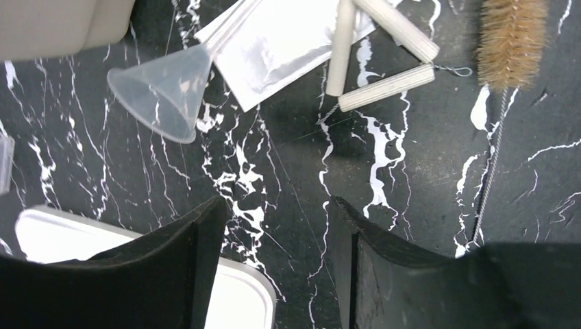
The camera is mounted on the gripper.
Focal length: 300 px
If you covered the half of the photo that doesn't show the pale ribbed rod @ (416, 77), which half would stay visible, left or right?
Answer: right
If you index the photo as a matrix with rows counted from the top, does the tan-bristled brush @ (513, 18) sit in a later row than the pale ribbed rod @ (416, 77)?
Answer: no
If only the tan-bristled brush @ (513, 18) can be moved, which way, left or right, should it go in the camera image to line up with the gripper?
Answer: left
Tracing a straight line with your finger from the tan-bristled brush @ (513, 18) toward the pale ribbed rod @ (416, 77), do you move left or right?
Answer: left
